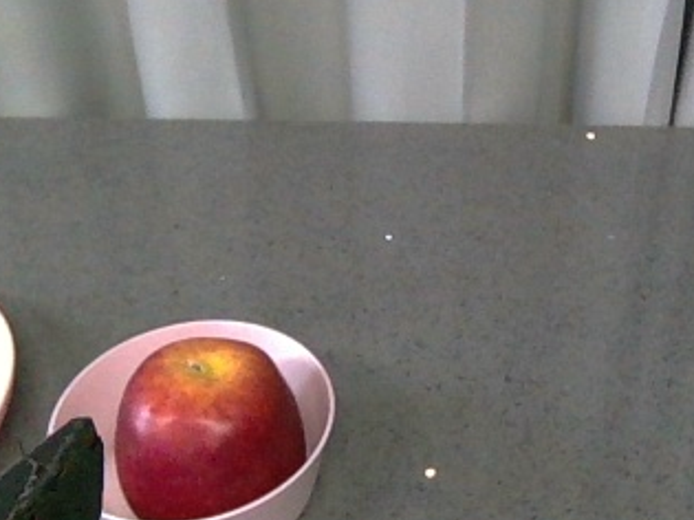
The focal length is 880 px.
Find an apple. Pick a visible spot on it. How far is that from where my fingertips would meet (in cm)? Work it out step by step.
Where the fingertips would meet: at (461, 443), depth ≈ 10.0 cm
Apple: at (208, 435), depth ≈ 34.0 cm
Forward = object depth - fingertip depth = 34.0 - 10.0 = 24.0 cm
Right of the fingertips ≈ -7.9 cm
Down from the fingertips ≈ 5.1 cm
Straight-line distance = √(forward² + right² + down²) = √(24.0² + (-7.9)² + 5.1²) = 25.8 cm
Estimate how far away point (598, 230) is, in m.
0.596
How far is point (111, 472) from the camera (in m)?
0.394
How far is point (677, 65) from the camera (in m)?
0.695
